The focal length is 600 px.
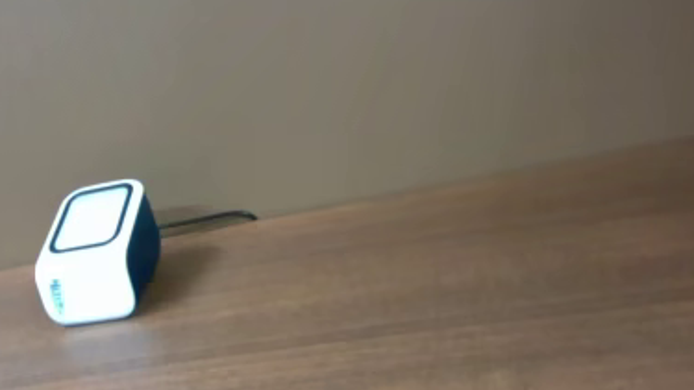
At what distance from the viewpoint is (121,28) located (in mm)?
557

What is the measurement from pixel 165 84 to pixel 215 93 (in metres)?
0.050

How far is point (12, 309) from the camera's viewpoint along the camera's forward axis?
22.06 inches

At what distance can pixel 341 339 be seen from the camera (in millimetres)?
420

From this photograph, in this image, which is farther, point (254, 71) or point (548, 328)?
point (254, 71)

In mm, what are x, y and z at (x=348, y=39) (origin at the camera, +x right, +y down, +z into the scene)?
(0, -143, 568)

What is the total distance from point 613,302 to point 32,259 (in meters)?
0.594

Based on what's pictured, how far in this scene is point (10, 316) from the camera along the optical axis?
0.545 meters

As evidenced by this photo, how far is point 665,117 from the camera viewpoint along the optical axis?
606 millimetres

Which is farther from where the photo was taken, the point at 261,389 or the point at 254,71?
the point at 254,71

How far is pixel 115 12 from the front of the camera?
0.551 metres

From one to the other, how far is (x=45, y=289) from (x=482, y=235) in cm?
37.7

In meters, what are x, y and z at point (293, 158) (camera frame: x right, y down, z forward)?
(-0.056, -0.037, 0.616)

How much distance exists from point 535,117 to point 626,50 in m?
0.094

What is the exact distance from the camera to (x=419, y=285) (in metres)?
0.464

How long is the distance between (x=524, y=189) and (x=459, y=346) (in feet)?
0.764

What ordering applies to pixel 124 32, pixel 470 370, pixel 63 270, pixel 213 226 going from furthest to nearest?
pixel 213 226 > pixel 124 32 > pixel 63 270 > pixel 470 370

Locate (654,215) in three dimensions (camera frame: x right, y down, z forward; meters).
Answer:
(0.237, 0.017, 0.494)

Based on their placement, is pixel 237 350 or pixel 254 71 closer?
pixel 237 350

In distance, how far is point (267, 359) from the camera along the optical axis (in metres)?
0.414

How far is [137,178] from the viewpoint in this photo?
62.1 cm

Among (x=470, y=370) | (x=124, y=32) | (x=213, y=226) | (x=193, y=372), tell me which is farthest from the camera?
(x=213, y=226)

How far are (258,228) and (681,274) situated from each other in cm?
37.2
